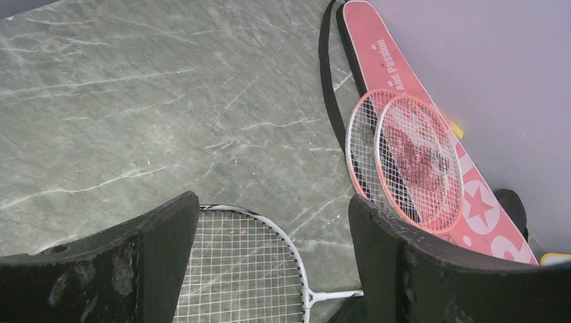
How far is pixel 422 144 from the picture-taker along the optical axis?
512 millimetres

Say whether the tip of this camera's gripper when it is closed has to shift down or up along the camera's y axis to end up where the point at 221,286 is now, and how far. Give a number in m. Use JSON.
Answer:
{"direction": "down", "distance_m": 0.111}

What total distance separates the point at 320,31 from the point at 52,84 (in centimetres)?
39.6

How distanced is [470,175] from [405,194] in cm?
16.6

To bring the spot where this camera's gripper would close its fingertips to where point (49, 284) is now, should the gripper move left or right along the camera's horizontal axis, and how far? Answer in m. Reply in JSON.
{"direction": "left", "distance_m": 0.039}

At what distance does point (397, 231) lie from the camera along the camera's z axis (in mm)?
92

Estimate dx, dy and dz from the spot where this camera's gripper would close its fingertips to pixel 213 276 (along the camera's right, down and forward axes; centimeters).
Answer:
(-6.8, 10.0, 15.1)

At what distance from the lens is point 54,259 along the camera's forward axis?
0.065 m

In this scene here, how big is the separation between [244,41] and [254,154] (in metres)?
0.169

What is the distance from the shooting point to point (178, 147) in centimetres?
32.1

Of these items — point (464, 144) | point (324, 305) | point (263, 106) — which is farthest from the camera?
point (464, 144)

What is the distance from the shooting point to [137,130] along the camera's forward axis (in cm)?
30.3

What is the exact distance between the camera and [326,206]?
40.2 cm

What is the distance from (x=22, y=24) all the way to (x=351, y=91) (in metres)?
0.431

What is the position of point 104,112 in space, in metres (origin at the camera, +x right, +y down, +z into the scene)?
(-0.183, -0.052, 0.292)

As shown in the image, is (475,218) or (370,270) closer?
(370,270)

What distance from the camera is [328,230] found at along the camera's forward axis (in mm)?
392

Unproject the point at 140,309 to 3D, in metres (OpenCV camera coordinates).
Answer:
(-0.045, 0.045, 0.089)

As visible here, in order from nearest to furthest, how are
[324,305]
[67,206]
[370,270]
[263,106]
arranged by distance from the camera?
[370,270], [67,206], [324,305], [263,106]

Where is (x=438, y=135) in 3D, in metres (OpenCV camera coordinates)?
(0.288, -0.052, 0.540)

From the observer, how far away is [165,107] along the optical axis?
32.6cm

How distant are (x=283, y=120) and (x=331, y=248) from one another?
0.611ft

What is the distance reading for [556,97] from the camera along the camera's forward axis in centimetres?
50.4

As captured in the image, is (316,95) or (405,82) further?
(405,82)

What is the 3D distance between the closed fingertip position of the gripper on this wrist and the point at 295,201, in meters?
0.232

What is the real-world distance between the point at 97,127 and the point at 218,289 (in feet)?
0.665

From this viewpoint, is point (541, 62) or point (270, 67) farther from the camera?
point (541, 62)
